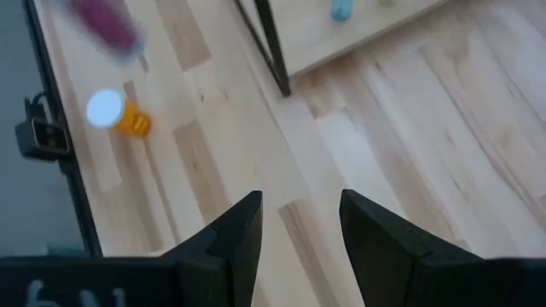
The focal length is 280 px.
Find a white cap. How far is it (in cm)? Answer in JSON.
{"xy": [107, 101], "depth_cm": 31.8}
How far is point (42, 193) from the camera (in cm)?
38.1
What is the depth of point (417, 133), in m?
0.327
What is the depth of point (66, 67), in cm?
41.6
